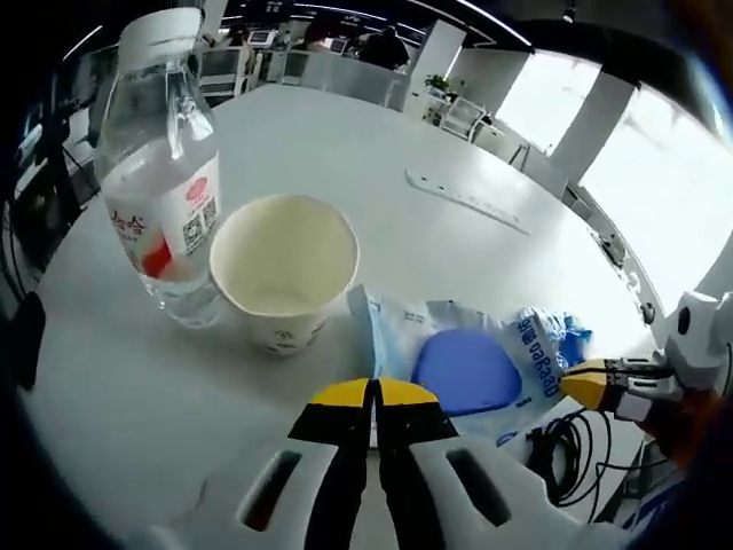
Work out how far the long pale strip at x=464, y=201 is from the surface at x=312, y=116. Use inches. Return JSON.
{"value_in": 14.7}
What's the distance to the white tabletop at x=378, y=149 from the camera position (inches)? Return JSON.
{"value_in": 16.2}
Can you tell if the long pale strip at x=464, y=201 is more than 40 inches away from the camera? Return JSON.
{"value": false}
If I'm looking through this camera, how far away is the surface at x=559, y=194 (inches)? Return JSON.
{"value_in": 47.0}
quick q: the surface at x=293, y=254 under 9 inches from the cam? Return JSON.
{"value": true}
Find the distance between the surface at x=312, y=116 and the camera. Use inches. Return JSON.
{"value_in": 17.5}
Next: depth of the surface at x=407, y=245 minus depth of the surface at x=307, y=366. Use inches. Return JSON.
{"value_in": 4.3}
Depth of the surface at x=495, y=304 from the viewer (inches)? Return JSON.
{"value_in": 9.7}
